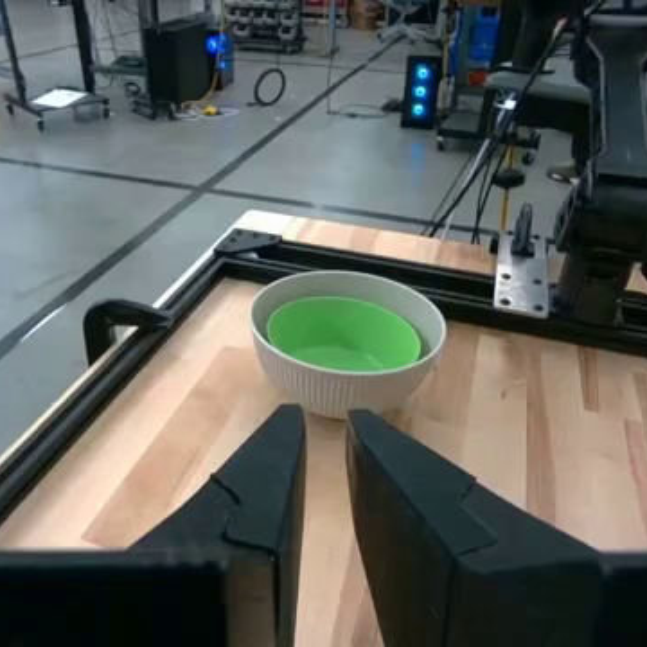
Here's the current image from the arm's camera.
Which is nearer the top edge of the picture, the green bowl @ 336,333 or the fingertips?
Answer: The green bowl @ 336,333
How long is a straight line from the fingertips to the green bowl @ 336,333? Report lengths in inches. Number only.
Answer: 15.8
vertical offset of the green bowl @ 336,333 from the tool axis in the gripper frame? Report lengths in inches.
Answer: 4.8 down
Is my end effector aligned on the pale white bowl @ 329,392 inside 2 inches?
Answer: No
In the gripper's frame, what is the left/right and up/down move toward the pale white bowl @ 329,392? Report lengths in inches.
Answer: 1.1 to the right, 4.8 down
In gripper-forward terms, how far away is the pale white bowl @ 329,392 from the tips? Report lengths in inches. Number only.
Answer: 10.5
